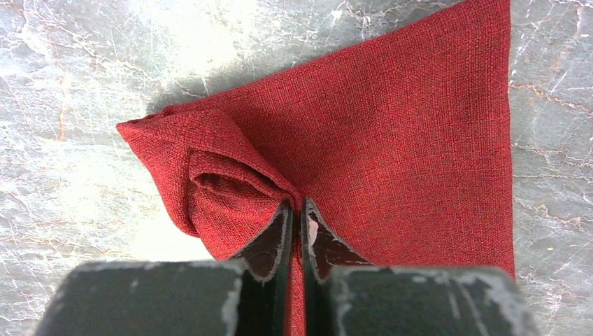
Horizontally, the napkin seen at (419, 125) is offset from the gripper to the right.
